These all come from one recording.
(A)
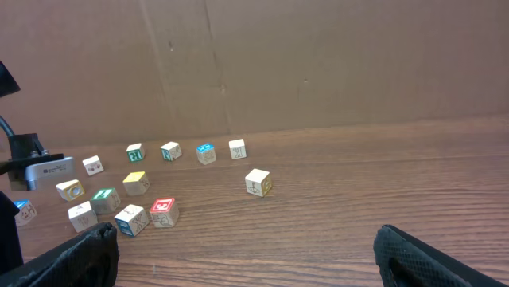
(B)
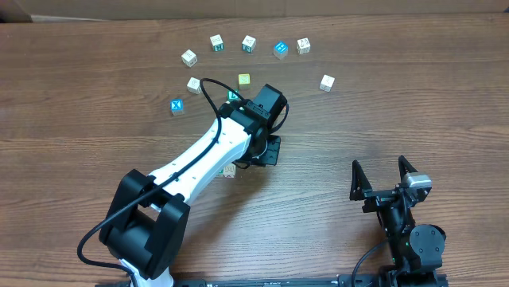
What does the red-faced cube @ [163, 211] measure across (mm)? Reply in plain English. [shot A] The red-faced cube @ [163, 211] measures 40 mm across.
